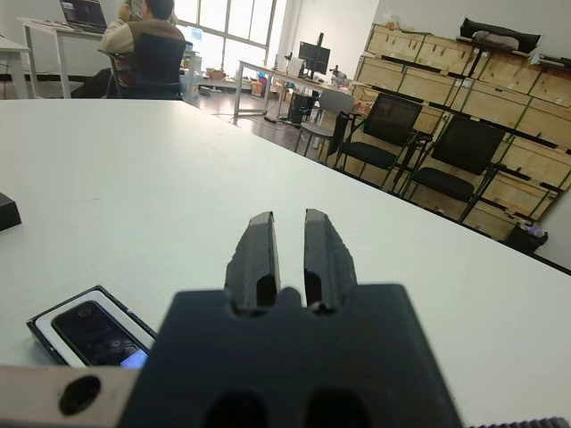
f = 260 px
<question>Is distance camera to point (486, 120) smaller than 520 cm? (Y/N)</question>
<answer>Y</answer>
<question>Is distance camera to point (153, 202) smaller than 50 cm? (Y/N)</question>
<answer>Y</answer>
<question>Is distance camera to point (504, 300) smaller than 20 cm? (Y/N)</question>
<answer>N</answer>
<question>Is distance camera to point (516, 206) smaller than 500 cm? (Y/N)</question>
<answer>Y</answer>
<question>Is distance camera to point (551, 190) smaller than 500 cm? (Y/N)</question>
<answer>Y</answer>
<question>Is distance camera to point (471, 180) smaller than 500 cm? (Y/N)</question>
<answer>Y</answer>
